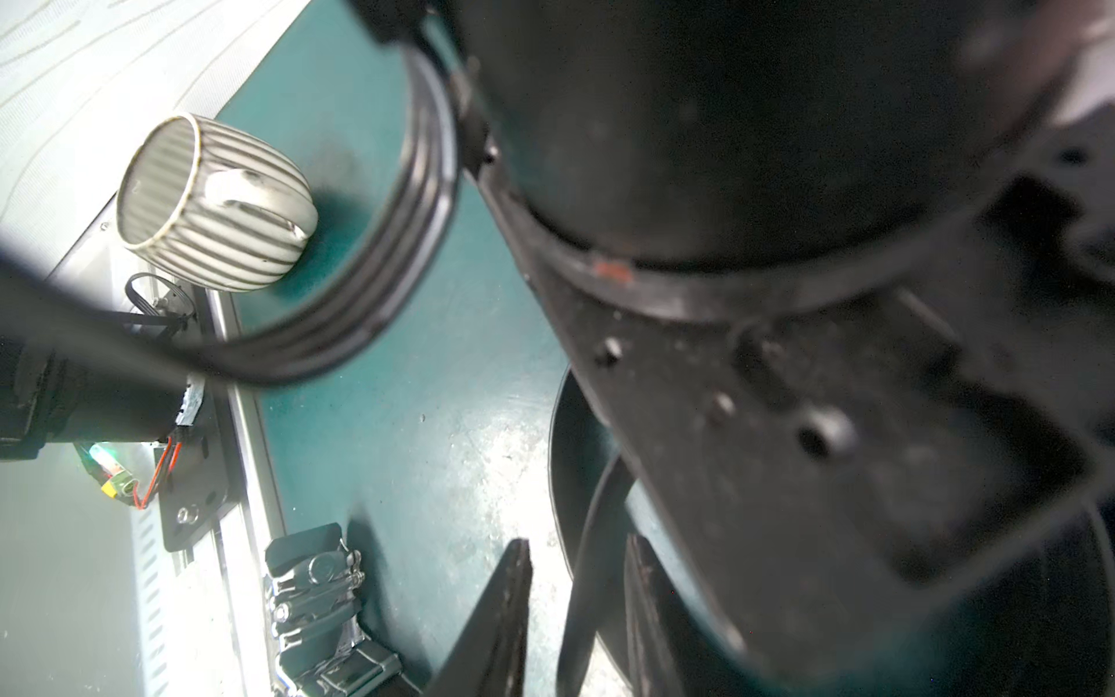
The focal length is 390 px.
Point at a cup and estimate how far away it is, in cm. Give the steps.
Location: (216, 198)
Edges: (187, 280), (247, 133)
Size in the image = sqrt((247 - 187)**2 + (280 - 133)**2) = 159 px
Actual size ~ 9.7 cm
Depth = focal length * actual size / size in the image = 390 * 9.7 / 159 = 23.8 cm
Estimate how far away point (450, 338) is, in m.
0.230
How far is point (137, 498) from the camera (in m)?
0.293
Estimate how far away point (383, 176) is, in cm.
28.6
